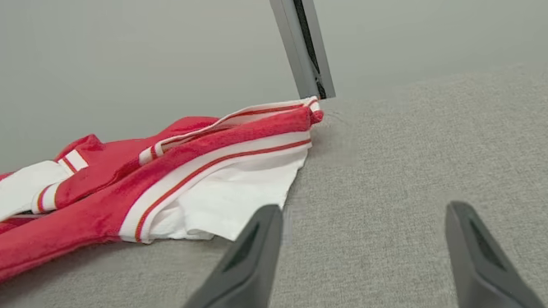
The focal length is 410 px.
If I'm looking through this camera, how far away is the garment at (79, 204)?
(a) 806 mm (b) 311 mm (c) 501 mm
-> b
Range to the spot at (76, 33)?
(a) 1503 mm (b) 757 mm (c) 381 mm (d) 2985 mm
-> b
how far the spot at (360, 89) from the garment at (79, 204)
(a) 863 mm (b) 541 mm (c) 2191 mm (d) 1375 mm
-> b
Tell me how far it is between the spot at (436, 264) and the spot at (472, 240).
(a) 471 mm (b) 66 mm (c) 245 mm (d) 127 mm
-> d
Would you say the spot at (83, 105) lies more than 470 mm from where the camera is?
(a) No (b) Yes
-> b
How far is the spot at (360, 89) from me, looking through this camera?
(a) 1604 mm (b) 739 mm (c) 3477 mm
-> b
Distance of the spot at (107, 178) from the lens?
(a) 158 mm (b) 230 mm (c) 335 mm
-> c
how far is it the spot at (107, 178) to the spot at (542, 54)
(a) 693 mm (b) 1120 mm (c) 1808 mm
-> a
